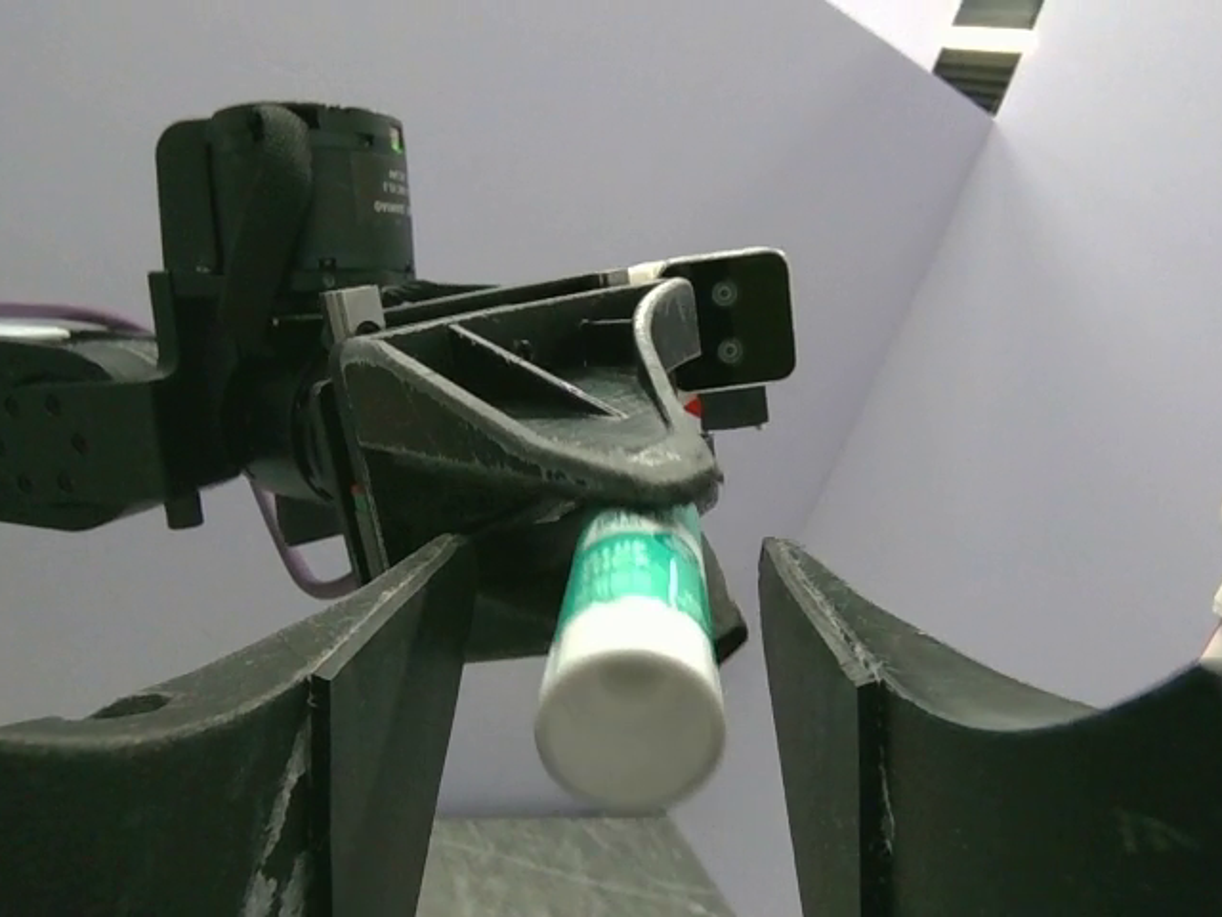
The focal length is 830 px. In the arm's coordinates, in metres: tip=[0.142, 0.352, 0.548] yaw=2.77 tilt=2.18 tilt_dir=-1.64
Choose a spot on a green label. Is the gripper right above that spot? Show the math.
Green label: at (638, 562)
Going straight down, the gripper lands at: (619, 558)
Offset right in the image ≈ -0.002 m
Offset up in the image ≈ -0.044 m
Image right, in the arm's axes = (cos(yaw), sin(yaw)) = (cos(2.77), sin(2.77)) = (-0.932, 0.363)
Image up, in the arm's axes = (-sin(yaw), cos(yaw)) = (-0.363, -0.932)
Move = offset right × image right + offset up × image up = -0.002 × (-0.932, 0.363) + (-0.044) × (-0.363, -0.932) = (0.018, 0.040) m
Goal = tip + move = (0.142, 0.352) + (0.018, 0.040) = (0.160, 0.392) m
Distance to move = √(0.018² + 0.040²) = 0.044 m
Lined up (within 0.02 m)? 0.044 ≥ 0.02, so no
